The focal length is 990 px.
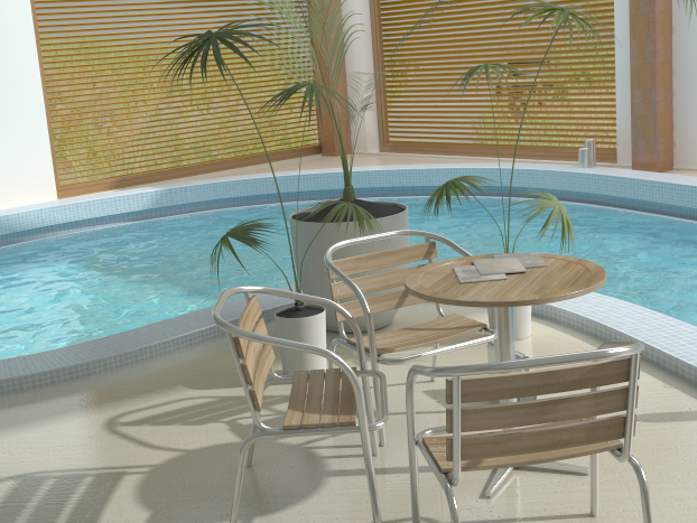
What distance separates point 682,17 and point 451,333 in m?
6.98

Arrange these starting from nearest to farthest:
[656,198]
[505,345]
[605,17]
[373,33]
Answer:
1. [505,345]
2. [656,198]
3. [605,17]
4. [373,33]

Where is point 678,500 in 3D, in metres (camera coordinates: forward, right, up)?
(3.31, 1.09, -0.79)

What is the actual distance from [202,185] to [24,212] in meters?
2.05

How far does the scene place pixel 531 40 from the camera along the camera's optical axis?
38.8 feet

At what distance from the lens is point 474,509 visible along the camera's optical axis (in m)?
3.35

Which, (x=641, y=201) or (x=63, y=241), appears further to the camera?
(x=63, y=241)

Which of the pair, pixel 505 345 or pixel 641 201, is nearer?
pixel 505 345

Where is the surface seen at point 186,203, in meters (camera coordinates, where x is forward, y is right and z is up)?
(11.43, -1.87, 0.67)

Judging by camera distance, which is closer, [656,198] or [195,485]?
[195,485]

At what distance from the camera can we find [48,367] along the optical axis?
4980 millimetres

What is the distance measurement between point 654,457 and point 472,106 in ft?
31.3

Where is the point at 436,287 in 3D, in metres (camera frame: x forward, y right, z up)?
(3.42, 0.30, -0.09)

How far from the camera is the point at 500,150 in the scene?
12236mm

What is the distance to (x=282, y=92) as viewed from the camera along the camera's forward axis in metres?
4.35

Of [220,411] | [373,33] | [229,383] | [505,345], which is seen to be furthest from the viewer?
[373,33]

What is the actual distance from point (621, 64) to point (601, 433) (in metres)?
8.41

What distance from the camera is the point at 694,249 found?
7.88 meters

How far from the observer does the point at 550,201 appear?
4.82 meters

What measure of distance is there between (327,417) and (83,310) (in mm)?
4582

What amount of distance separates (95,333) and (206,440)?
2.94 meters

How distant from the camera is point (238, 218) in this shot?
10.9 m

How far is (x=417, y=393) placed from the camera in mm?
4462
